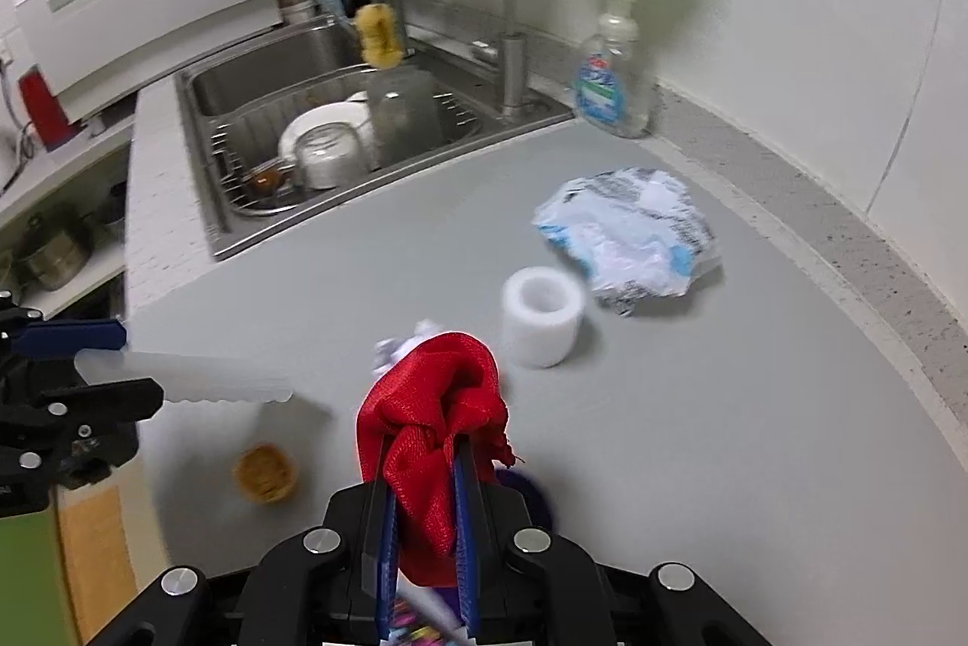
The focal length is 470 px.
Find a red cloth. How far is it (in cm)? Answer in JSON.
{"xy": [441, 393], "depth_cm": 11.5}
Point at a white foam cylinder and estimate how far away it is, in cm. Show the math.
Location: (541, 301)
Opposite edges: (543, 267), (543, 367)
Size in the image = 367 - 267 = 100 px
Physical size ≈ 5.6 cm
Distance = focal length · physical size / size in the image = 470 · 5.6 / 100 = 26.3 cm
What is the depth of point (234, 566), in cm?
20.0
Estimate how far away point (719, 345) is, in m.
0.256
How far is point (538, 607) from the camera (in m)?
0.064
